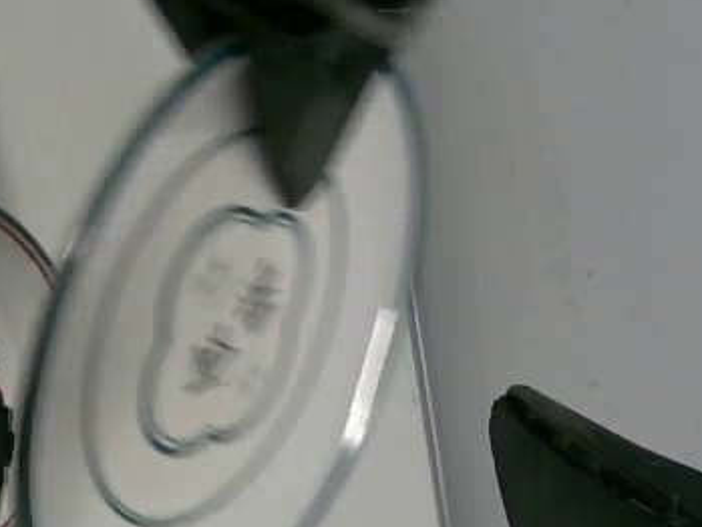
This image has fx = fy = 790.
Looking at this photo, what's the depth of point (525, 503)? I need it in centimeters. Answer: It's roughly 13.3 cm from the lens.
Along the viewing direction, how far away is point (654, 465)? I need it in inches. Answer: Estimated at 4.2 in.
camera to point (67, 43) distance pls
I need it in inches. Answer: Roughly 17.0 in.
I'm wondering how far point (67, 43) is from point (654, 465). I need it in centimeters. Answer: That's roughly 40.9 cm.
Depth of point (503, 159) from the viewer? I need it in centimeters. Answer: It's about 74.5 cm away.
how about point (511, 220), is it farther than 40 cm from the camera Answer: Yes.
